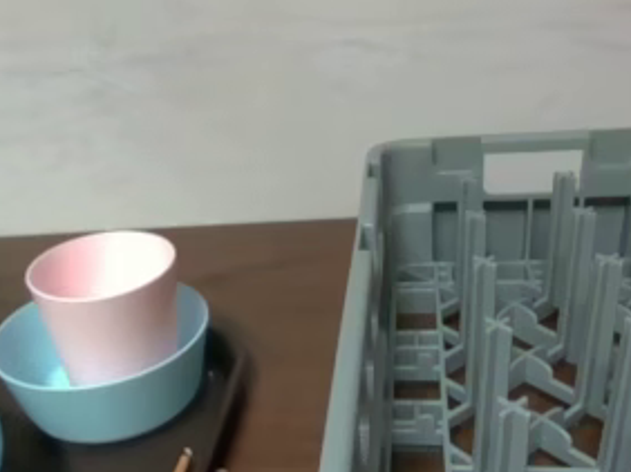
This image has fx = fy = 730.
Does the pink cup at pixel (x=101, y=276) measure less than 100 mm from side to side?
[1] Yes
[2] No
1
